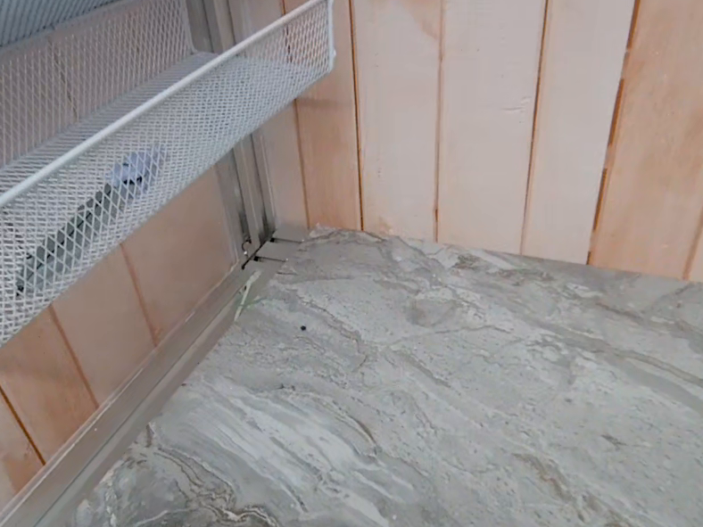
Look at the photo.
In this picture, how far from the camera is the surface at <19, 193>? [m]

0.205

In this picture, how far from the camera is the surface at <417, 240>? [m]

0.490

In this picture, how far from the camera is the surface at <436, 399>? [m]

0.350

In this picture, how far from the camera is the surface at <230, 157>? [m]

0.530

